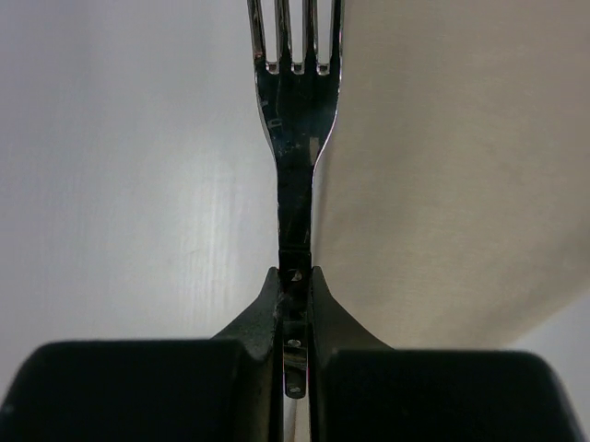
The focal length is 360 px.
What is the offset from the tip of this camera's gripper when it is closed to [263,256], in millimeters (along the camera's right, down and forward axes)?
(-28, 9, 144)

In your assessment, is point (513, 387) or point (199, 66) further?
point (199, 66)

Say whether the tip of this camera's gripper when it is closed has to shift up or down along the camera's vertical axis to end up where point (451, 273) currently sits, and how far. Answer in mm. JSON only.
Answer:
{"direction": "down", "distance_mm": 25}

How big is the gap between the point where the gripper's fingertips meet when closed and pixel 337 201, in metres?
0.14

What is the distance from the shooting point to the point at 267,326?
0.09m

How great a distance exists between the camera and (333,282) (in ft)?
0.99

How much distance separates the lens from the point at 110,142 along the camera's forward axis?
262mm

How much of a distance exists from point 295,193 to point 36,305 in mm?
277

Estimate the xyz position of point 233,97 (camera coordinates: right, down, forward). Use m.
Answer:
(-0.048, -0.091, 0.261)

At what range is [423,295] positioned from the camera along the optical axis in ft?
1.02

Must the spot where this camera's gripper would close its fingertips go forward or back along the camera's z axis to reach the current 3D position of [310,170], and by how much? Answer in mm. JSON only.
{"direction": "back", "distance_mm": 26}

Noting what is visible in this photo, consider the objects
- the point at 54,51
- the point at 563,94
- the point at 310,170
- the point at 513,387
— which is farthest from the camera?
the point at 563,94

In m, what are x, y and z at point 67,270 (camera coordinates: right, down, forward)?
(-0.184, 0.038, 0.283)

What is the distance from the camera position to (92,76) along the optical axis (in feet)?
0.82

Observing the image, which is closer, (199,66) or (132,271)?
(199,66)

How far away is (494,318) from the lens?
32.3 centimetres

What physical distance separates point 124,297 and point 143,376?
29.5cm

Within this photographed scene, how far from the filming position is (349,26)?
25.4cm

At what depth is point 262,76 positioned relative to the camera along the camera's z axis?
0.11m

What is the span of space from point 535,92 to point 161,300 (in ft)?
1.11

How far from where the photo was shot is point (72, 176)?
0.27 metres

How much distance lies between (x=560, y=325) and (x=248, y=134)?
13.05 inches

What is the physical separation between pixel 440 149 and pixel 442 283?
0.11 m

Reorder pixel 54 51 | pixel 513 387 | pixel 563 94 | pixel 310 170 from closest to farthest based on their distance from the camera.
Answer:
1. pixel 513 387
2. pixel 310 170
3. pixel 54 51
4. pixel 563 94

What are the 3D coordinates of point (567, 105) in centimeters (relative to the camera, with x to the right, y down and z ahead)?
(21.0, -9.2, 28.1)

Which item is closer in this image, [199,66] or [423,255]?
[199,66]
